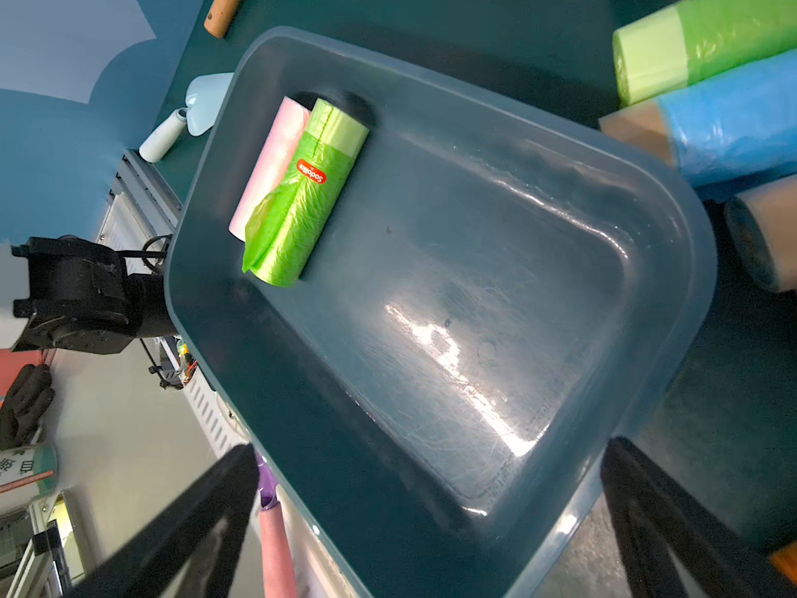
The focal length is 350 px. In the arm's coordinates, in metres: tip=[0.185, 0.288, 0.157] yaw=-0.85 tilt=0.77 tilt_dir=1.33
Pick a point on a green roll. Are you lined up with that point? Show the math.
Green roll: at (288, 219)
Where the gripper would land if lowered straight down: (535, 390)
Gap right in the picture ≈ -0.179 m
Gap up in the picture ≈ 0.116 m
Picture right, in the arm's axes = (cos(yaw), sin(yaw)) = (cos(-0.85), sin(-0.85)) = (0.660, -0.751)
Picture up, in the arm's axes = (-sin(yaw), cos(yaw)) = (0.751, 0.660)
Move = gap right × picture right + gap up × picture up = -0.179 × (0.660, -0.751) + 0.116 × (0.751, 0.660) = (-0.031, 0.211) m
New position = tip + move = (0.185, 0.288) + (-0.031, 0.211) = (0.154, 0.499) m
Distance to move = √((-0.031)² + 0.211²) = 0.213 m
Lined up (within 0.02 m)? 0.213 ≥ 0.02, so no
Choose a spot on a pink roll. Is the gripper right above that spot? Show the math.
Pink roll: at (291, 117)
Where the gripper would land if lowered straight down: (535, 390)
Gap right in the picture ≈ -0.185 m
Gap up in the picture ≈ 0.201 m
Picture right, in the arm's axes = (cos(yaw), sin(yaw)) = (cos(-0.85), sin(-0.85)) = (0.660, -0.751)
Picture up, in the arm's axes = (-sin(yaw), cos(yaw)) = (0.751, 0.660)
Move = gap right × picture right + gap up × picture up = -0.185 × (0.660, -0.751) + 0.201 × (0.751, 0.660) = (0.029, 0.272) m
New position = tip + move = (0.185, 0.288) + (0.029, 0.272) = (0.214, 0.560) m
Distance to move = √(0.029² + 0.272²) = 0.274 m
Lined up (within 0.02 m)? 0.274 ≥ 0.02, so no
